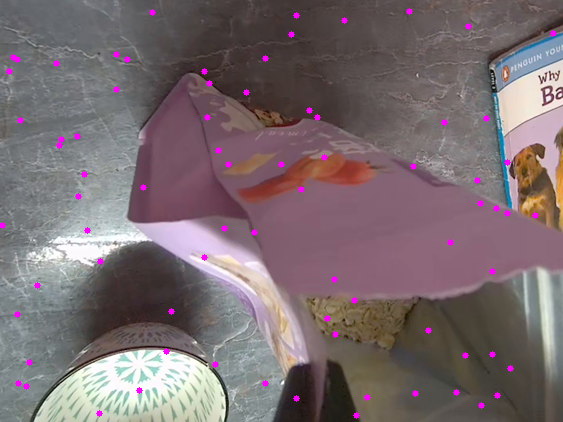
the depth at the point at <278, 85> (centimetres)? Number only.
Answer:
27.3
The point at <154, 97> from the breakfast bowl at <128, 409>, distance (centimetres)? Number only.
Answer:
22.2
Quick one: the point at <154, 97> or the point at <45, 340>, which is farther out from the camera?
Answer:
point at <45, 340>
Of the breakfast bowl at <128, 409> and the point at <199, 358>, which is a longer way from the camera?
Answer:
breakfast bowl at <128, 409>
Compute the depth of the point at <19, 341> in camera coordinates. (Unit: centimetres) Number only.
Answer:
30.6
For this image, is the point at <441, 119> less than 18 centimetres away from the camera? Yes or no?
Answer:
no
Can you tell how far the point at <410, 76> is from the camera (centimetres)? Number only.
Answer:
29.3
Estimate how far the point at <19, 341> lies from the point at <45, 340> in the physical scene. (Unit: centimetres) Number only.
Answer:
1.6
